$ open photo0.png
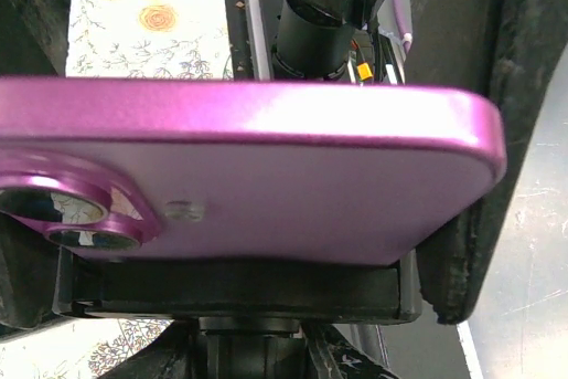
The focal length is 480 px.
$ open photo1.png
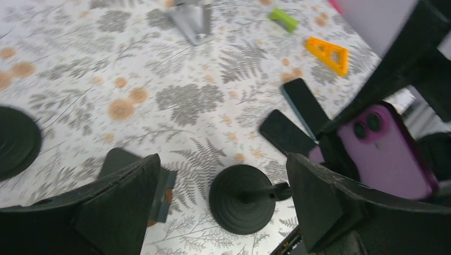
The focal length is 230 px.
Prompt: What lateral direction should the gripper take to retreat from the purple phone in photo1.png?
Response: left

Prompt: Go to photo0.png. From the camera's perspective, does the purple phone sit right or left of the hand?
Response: left

